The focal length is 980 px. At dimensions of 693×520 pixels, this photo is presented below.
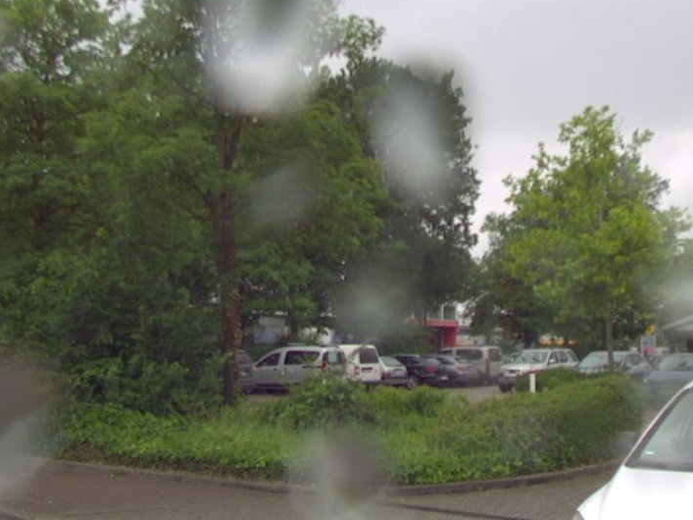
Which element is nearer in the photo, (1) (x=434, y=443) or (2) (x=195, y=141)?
(1) (x=434, y=443)

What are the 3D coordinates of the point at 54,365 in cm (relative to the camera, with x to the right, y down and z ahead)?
(-428, 150, 1422)

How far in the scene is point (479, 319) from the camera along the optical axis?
5563cm

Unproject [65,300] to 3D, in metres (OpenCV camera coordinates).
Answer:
(-4.07, 0.58, 14.11)

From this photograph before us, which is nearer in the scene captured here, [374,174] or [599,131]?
[374,174]

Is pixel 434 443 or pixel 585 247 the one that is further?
pixel 585 247

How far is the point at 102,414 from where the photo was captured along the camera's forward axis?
13.8 meters

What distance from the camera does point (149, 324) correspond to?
1408 centimetres

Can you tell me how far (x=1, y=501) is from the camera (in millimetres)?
10714

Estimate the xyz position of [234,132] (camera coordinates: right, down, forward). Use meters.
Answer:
(-1.77, -1.94, 15.68)

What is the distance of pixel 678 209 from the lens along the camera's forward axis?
28184mm

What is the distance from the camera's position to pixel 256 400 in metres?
14.0

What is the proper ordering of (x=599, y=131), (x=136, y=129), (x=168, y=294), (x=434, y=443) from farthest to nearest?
(x=599, y=131) > (x=168, y=294) > (x=136, y=129) > (x=434, y=443)

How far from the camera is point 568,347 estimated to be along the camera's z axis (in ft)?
210

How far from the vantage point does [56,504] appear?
34.7 feet

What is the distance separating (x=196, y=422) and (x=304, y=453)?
3.21 metres

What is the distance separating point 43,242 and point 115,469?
19.4ft

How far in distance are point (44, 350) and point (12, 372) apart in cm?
59

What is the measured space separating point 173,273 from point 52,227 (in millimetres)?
2295

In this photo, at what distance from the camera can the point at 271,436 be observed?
1240cm

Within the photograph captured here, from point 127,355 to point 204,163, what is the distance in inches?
125

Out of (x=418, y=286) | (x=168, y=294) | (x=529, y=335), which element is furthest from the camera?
(x=529, y=335)

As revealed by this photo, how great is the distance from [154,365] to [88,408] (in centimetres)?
112
